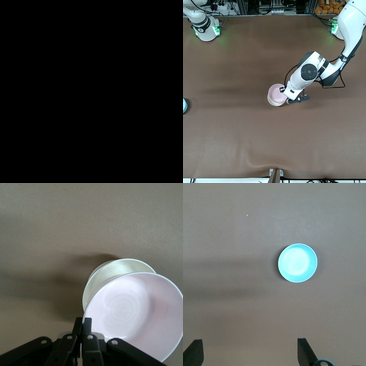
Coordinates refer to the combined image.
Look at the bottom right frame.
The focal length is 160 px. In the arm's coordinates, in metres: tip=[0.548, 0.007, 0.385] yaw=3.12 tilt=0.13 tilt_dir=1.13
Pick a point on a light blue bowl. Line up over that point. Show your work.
Light blue bowl: pixel (297, 263)
Spot straight below the gripper: (262, 274)
Offset right in the picture ≈ 0.116 m
Offset up in the picture ≈ 0.037 m
Picture right, in the arm's axes = (cos(yaw), sin(yaw)) = (cos(3.12), sin(3.12)) = (-1.000, 0.022)
Picture up, in the arm's axes = (-sin(yaw), cos(yaw)) = (-0.022, -1.000)
Move = offset right × picture right + offset up × picture up = 0.116 × (-1.000, 0.022) + 0.037 × (-0.022, -1.000) = (-0.117, -0.034) m
Target = tip + move = (0.548, 0.007) + (-0.117, -0.034) = (0.431, -0.027) m
Distance to move = √((-0.117)² + (-0.034)²) = 0.122 m
Lined up before moving (within 0.02 m)? 0.122 ≥ 0.02, so no
